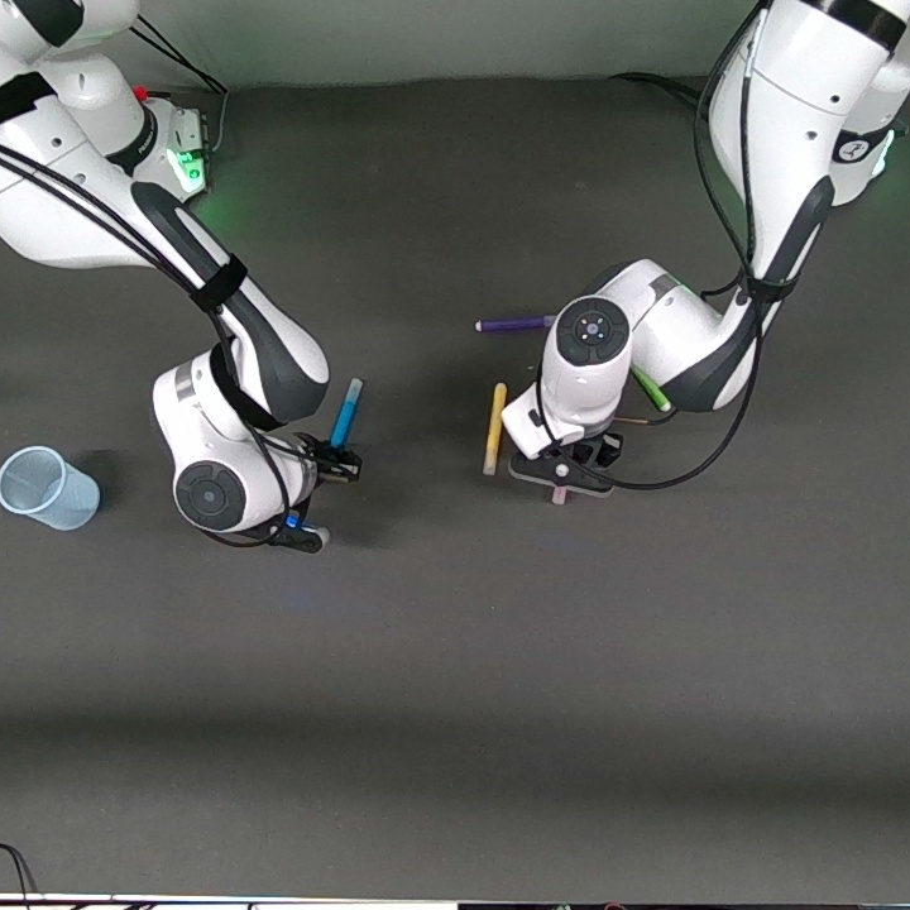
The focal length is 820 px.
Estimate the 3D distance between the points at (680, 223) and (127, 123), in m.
0.795
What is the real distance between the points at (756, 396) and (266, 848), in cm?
84.4
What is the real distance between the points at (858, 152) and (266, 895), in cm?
121.4
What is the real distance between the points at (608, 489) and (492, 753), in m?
0.351
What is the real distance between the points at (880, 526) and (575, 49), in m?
0.847
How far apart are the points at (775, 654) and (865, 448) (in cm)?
30.9
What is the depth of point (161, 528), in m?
1.090
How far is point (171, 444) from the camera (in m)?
0.785
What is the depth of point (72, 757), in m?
0.996
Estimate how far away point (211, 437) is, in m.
0.778
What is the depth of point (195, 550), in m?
1.082
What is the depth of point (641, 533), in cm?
106.6
